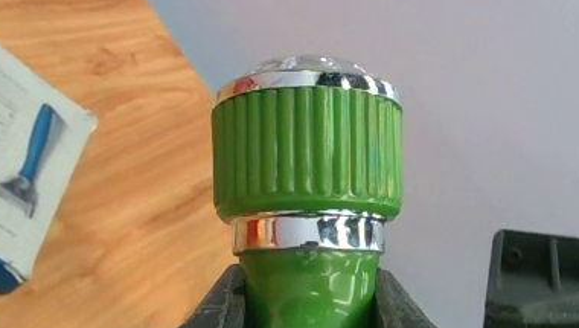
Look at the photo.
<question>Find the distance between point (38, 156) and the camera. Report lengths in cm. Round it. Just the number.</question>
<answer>53</answer>
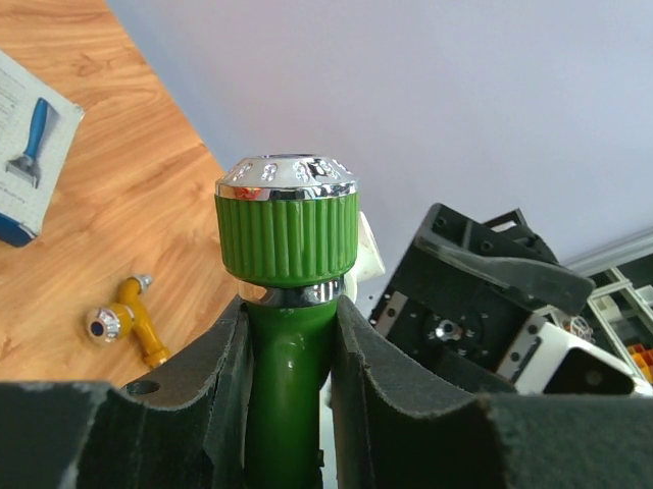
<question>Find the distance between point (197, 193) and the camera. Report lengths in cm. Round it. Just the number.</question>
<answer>69</answer>
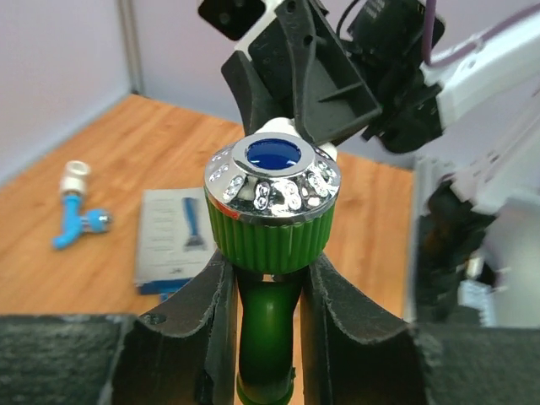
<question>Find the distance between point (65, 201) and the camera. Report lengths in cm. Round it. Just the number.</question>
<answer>60</answer>
